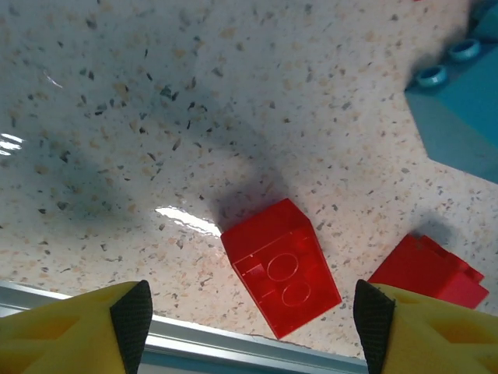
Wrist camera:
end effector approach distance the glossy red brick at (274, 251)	1.8 cm.
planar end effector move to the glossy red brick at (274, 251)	0.7 cm right and 0.4 cm up.
